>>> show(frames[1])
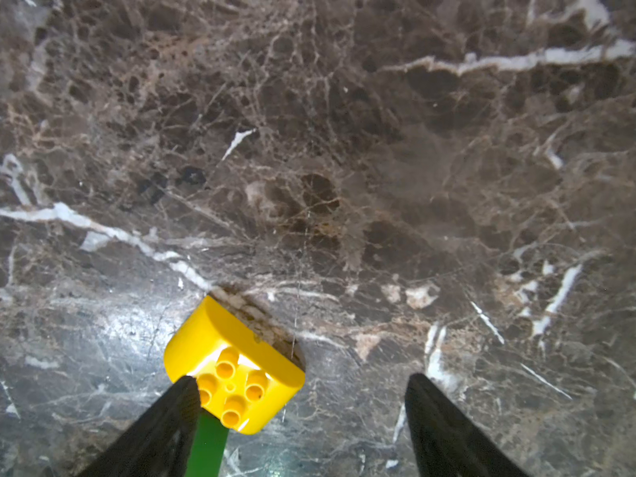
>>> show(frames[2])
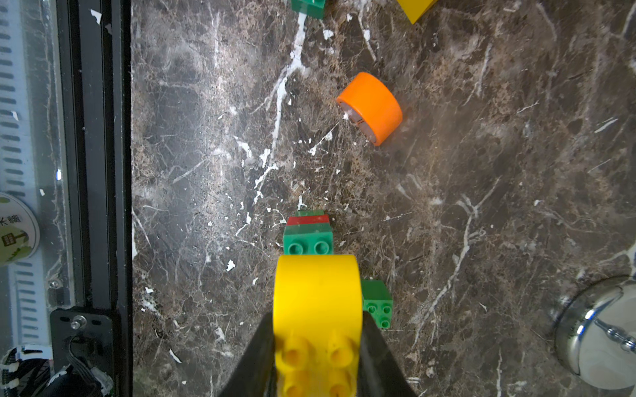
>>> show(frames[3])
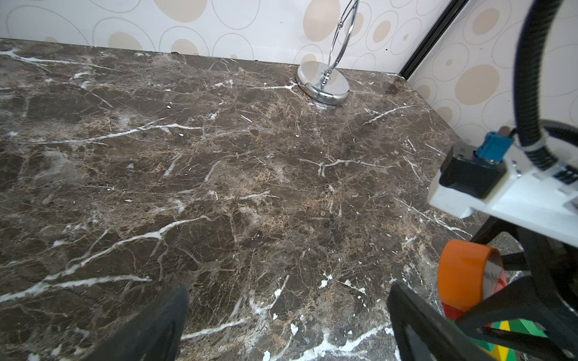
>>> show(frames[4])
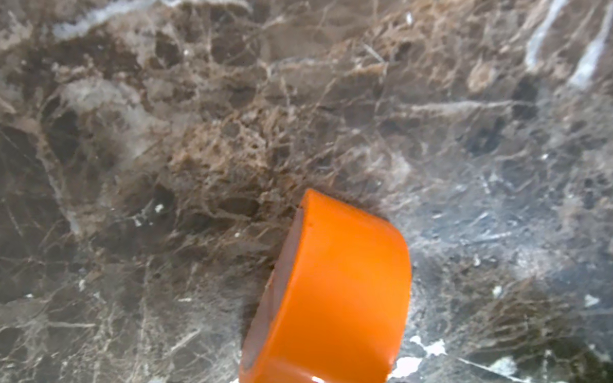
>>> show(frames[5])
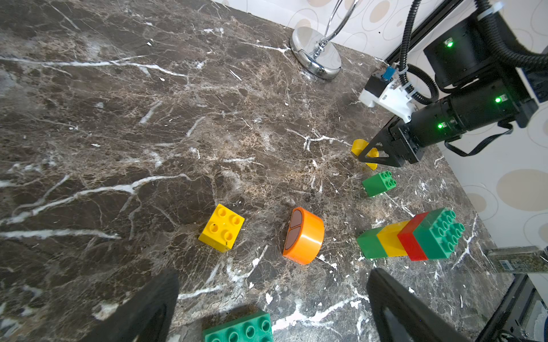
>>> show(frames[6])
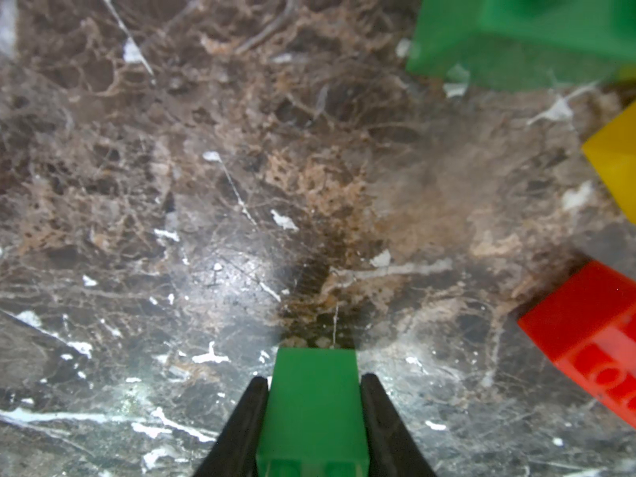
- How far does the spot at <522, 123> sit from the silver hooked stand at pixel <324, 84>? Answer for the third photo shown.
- 41.6 cm
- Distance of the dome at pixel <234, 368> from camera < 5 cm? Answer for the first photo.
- No
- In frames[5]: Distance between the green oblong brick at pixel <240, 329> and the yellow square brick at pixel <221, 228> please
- 8.9 cm
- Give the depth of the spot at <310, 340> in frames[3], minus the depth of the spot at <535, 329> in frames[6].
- 13.3 cm
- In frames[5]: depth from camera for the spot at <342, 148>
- 38.6 cm
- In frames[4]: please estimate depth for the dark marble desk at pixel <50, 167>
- 10.7 cm
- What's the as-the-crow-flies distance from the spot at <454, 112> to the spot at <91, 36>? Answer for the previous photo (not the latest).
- 49.1 cm
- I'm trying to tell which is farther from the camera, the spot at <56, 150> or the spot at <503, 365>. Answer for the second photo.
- The spot at <503, 365>
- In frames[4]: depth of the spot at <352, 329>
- 8.8 cm
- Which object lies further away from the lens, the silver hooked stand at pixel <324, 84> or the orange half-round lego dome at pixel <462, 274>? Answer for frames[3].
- The silver hooked stand
